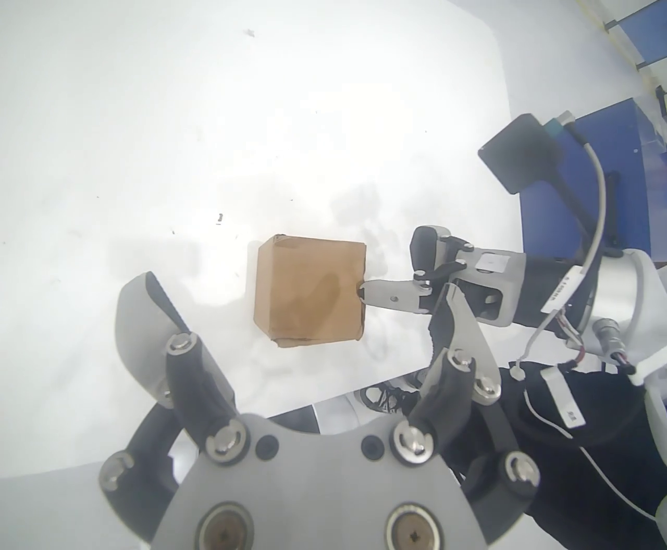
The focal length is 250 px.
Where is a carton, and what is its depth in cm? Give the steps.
Location: (310, 290)
Edge pixels: (307, 345), (312, 238)
Span in the image = sqrt((312 - 307)^2 + (345 - 238)^2) = 107 px
True span ≈ 8.2 cm
Distance = focal length * true span / span in the image = 250 * 8.2 / 107 = 19.2 cm
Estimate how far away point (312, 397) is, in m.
0.284
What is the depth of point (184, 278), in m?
0.233
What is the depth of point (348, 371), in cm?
30.3
